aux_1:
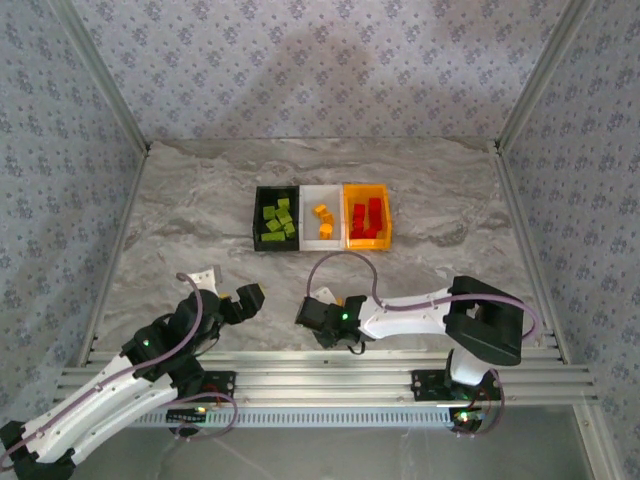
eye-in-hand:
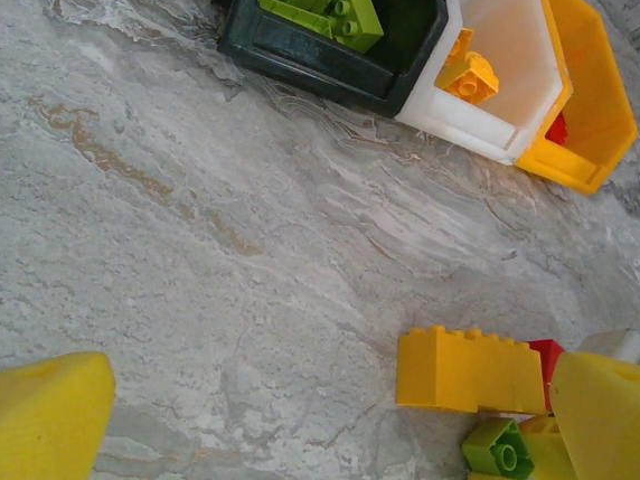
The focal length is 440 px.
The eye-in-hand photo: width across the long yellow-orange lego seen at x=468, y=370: 4.6 cm
